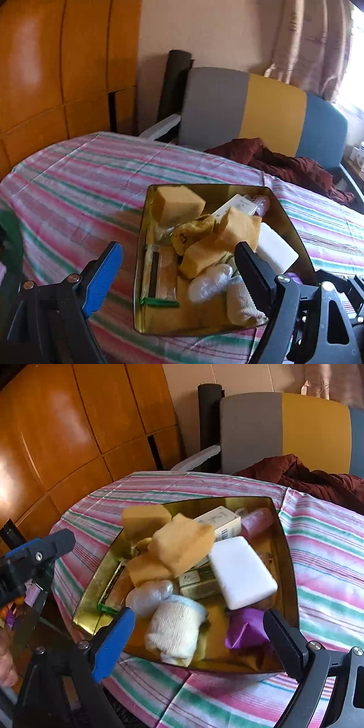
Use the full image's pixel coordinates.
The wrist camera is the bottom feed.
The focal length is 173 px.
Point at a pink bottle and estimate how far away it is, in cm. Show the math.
Location: (256, 521)
Endpoints: (248, 513), (260, 534)
Apparent span = √((260 - 248)² + (534 - 513)²) = 24 px
Actual span ≈ 3.9 cm
Depth = focal length × actual span / apparent span = 173 × 3.9 / 24 = 28.1 cm
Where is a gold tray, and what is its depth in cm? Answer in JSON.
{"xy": [288, 561], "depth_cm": 18.7}
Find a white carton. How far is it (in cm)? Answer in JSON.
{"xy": [221, 522], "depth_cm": 24.9}
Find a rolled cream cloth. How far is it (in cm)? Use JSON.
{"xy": [175, 628], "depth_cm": 15.6}
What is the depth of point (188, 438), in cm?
119.1
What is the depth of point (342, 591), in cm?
18.6
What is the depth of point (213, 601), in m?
0.222
